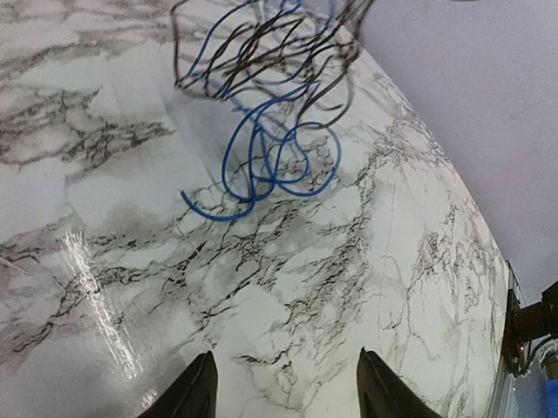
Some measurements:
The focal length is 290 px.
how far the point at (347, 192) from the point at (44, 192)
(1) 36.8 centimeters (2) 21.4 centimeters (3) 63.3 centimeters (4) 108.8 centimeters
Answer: 2
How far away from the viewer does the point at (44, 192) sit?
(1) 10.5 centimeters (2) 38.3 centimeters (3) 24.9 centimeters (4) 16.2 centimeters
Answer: 1
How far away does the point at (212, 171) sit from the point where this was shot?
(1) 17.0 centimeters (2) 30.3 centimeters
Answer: 1
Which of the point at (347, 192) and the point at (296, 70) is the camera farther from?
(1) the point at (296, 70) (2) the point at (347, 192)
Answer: 1
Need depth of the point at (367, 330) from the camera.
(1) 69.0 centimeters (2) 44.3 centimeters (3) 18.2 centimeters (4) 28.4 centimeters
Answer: 3
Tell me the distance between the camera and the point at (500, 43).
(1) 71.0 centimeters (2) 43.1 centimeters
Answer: 2
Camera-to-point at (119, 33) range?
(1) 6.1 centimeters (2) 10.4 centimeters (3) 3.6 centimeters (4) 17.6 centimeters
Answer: 4
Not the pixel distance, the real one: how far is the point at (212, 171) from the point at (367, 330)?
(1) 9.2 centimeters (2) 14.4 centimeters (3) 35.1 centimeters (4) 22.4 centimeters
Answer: 2
